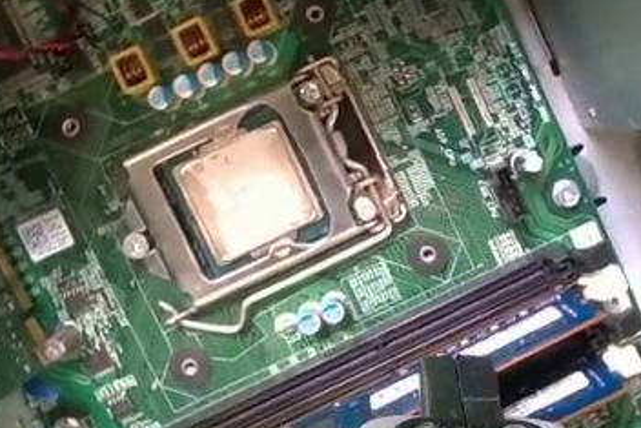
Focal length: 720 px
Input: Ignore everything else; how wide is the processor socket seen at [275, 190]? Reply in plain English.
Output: In reality, the processor socket seen at [275, 190] is 6.8 centimetres wide.
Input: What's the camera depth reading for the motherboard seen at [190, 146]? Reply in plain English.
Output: In camera coordinates, the motherboard seen at [190, 146] has a depth of 19.6 centimetres.
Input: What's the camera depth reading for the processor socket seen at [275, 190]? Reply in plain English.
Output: The processor socket seen at [275, 190] is at a depth of 19.8 centimetres.
